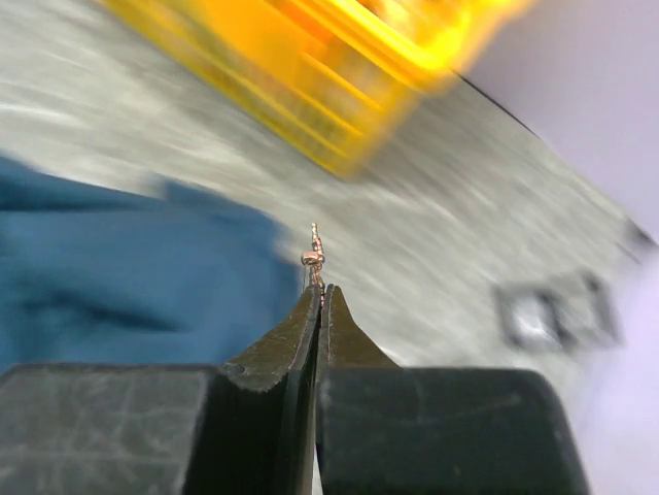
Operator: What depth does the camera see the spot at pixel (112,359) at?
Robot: Relative to the camera, the spot at pixel (112,359) sits at a depth of 29.3 cm.
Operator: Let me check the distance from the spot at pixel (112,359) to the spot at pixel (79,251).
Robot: The distance separating the spot at pixel (112,359) and the spot at pixel (79,251) is roughly 8.7 cm.
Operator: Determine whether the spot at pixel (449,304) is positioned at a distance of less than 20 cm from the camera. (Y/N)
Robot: N.
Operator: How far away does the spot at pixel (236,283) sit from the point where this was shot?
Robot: The spot at pixel (236,283) is at a depth of 32.6 cm.
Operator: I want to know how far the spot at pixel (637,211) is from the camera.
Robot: The spot at pixel (637,211) has a depth from the camera of 57.6 cm.
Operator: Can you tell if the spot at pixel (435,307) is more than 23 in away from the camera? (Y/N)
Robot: N.
